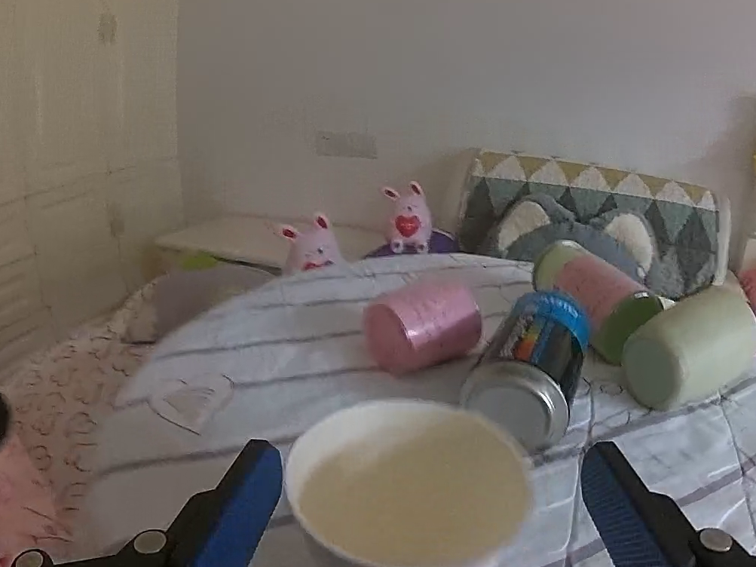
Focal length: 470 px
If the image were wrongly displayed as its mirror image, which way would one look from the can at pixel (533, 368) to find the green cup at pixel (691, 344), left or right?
Left.
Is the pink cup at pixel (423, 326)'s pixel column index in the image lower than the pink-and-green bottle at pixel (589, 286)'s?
Yes.
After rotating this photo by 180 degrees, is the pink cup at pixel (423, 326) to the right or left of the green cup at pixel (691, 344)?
Right.
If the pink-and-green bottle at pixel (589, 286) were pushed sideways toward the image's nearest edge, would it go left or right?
Right.
